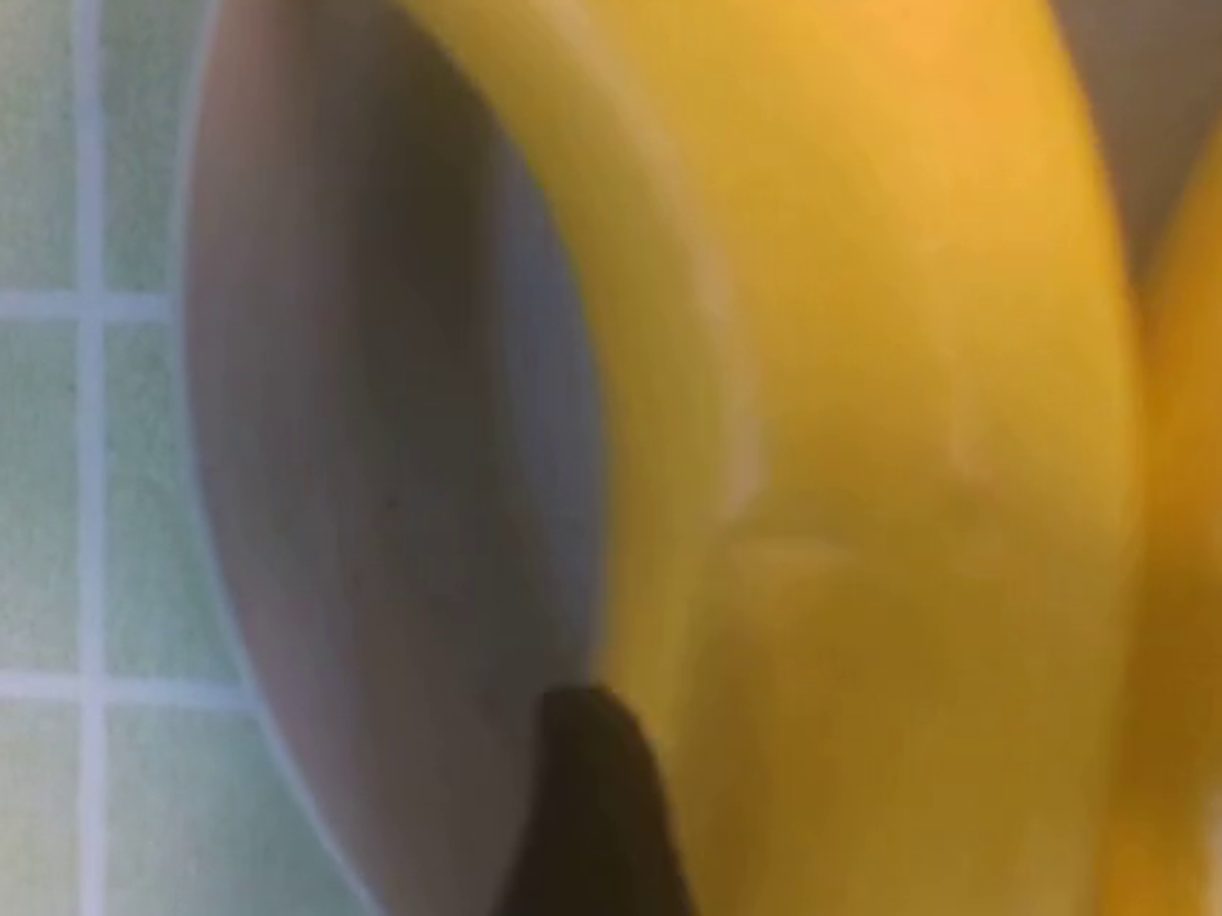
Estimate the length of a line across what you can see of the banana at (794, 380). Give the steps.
Real span ≈ 4.2 cm
Edge pixels: (614, 461), (1118, 235)
Apparent span = √((1118 - 614)² + (461 - 235)²) = 552 px
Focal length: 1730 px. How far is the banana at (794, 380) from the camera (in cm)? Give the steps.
Depth = focal length · real span / apparent span = 1730 · 4.2 / 552 = 13.2 cm
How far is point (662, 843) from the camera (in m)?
0.094
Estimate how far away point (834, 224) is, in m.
0.128
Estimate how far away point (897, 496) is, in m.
0.131
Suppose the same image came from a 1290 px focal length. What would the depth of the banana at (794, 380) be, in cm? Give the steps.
Depth = focal length · real span / apparent span = 1290 · 4.2 / 552 = 9.8 cm
